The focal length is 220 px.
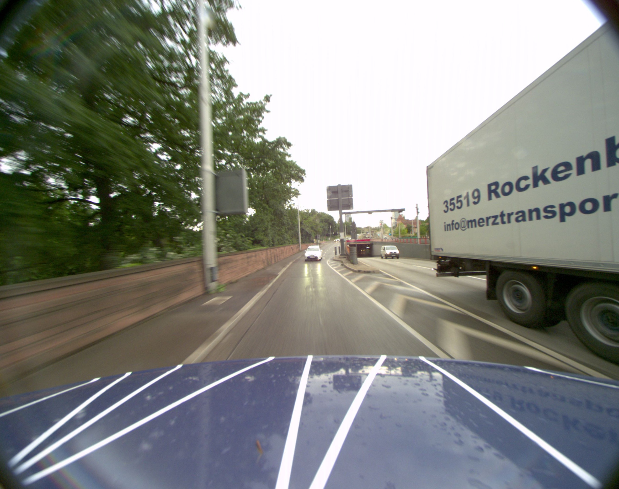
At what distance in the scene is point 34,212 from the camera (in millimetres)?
6444

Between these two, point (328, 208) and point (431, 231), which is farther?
point (328, 208)

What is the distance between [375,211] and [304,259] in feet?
32.3

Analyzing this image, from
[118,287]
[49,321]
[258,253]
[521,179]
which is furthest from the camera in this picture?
[258,253]

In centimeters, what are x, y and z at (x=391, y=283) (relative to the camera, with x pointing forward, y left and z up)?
(911, -339, -152)

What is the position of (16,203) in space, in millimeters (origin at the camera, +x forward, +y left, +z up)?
(6199, 8403, 1232)

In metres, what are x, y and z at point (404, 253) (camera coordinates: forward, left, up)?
(35.12, -15.08, -1.14)

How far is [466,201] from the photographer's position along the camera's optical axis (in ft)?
16.7

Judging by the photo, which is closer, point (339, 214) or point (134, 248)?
point (134, 248)

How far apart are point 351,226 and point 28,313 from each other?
62.3 feet

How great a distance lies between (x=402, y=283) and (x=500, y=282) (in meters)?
4.65

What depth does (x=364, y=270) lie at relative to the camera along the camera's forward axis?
509 inches

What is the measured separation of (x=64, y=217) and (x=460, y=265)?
3508 centimetres

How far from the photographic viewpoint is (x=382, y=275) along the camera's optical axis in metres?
11.6

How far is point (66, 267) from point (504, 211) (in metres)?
30.4

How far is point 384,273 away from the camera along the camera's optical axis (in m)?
12.5

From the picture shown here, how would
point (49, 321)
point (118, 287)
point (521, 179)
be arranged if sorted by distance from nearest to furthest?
point (49, 321)
point (521, 179)
point (118, 287)

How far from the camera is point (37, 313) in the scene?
2.77m

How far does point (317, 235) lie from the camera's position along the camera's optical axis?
7696cm

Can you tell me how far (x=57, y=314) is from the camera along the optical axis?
9.81 ft

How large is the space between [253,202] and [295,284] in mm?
20276

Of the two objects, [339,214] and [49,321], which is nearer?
[49,321]

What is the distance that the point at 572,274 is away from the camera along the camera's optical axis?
289 cm
